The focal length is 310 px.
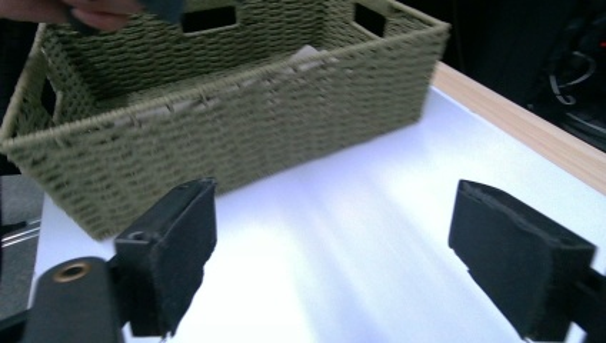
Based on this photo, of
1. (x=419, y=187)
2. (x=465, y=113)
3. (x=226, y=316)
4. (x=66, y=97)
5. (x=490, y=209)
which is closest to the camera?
(x=490, y=209)

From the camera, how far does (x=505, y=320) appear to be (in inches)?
8.83

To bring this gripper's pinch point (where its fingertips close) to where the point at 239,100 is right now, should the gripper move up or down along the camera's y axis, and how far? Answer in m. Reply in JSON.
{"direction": "up", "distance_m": 0.066}

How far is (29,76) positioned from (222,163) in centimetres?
18.2

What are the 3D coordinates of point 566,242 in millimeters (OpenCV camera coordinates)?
(53, 14, 62)

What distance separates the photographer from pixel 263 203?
0.31 m

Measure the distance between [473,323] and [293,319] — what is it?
13.1 cm

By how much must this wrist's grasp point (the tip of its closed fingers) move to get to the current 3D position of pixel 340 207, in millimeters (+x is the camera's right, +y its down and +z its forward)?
(29, 29, 191)

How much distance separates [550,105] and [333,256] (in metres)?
1.59

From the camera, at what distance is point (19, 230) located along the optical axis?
1088mm

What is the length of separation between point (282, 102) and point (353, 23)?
0.778 ft

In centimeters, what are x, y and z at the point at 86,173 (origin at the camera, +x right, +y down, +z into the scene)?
(-16.9, 0.2, 24.1)

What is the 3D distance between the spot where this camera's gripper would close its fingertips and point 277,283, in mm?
166

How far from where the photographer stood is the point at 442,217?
0.950 ft

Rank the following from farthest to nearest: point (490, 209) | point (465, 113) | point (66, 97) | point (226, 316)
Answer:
1. point (465, 113)
2. point (66, 97)
3. point (226, 316)
4. point (490, 209)

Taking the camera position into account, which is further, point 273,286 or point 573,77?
point 573,77

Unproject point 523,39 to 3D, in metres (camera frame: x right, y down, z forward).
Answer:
(0.847, -0.506, 1.179)

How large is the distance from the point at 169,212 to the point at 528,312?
0.278 ft

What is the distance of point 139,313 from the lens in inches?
2.64

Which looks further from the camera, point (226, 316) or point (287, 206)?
point (287, 206)

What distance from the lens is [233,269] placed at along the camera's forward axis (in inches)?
10.36

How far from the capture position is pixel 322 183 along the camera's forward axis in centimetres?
32.6

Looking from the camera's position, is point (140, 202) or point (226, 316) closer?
point (226, 316)

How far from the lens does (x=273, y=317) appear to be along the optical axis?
233 millimetres

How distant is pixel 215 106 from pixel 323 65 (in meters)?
0.10

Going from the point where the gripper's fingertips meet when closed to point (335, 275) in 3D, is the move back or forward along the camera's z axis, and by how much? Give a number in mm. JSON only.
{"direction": "forward", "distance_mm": 143}

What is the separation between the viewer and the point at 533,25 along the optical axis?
1136 millimetres
